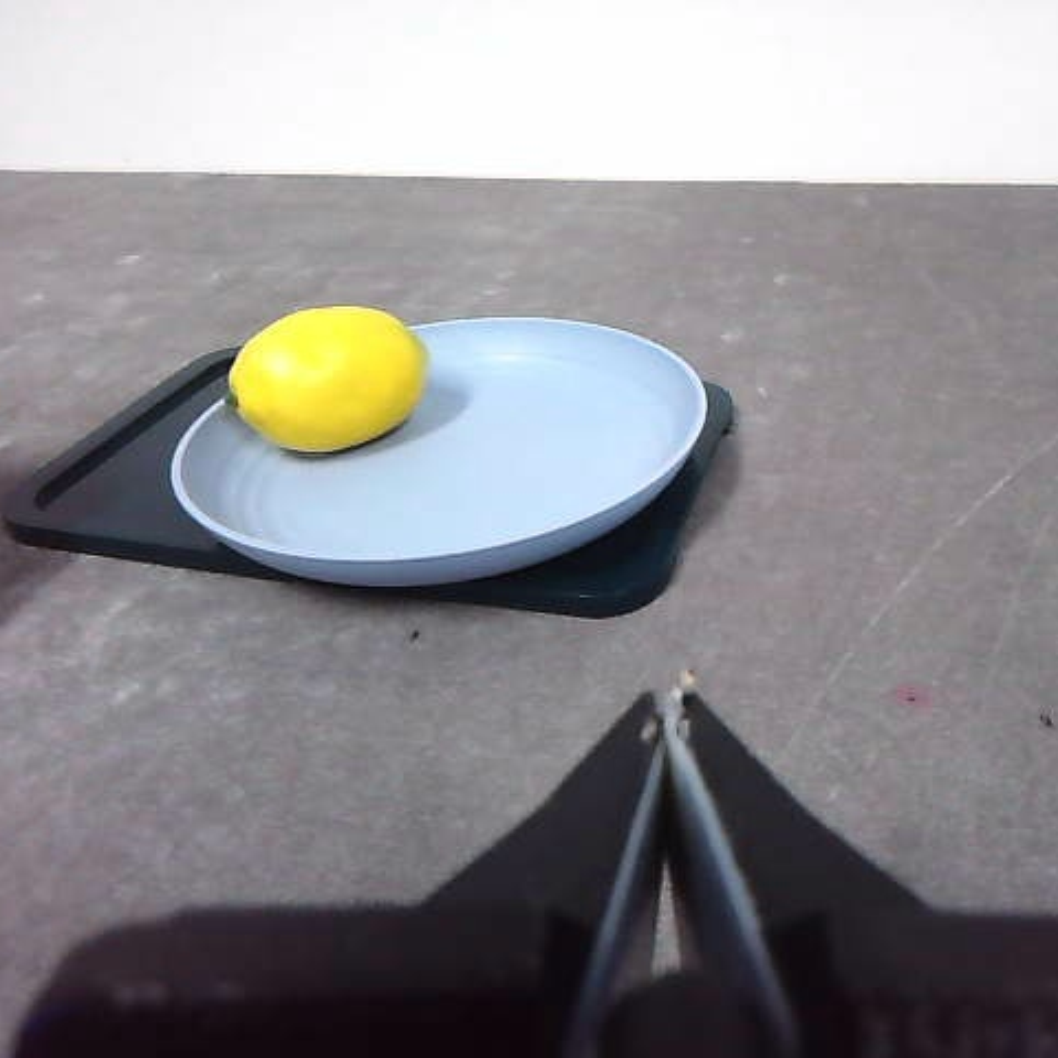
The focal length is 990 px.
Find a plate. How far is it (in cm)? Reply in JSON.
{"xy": [543, 452], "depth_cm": 40.3}
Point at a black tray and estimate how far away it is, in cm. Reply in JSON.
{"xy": [100, 472], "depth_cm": 41.4}
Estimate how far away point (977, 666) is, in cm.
30.2
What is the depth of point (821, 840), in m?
0.09
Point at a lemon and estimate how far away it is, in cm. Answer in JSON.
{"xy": [331, 375], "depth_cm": 37.9}
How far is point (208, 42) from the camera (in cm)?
76.9
